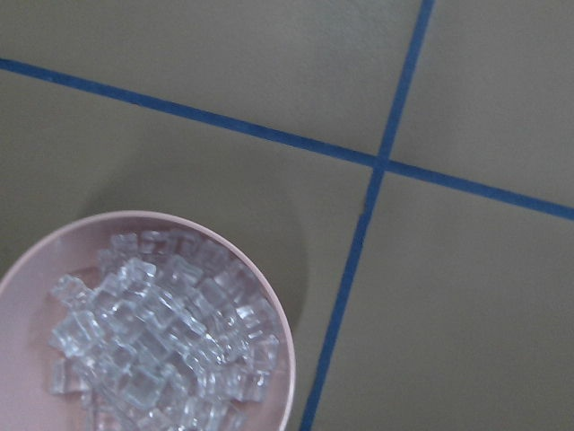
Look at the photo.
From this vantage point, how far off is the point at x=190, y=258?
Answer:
Roughly 11.7 inches
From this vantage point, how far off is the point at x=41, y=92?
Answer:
Roughly 13.9 inches
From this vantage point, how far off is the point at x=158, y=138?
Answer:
Roughly 13.8 inches
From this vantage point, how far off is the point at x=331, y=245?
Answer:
Roughly 13.7 inches
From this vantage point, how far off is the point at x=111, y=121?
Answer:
Roughly 13.8 inches
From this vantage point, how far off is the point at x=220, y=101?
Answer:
Roughly 13.7 inches
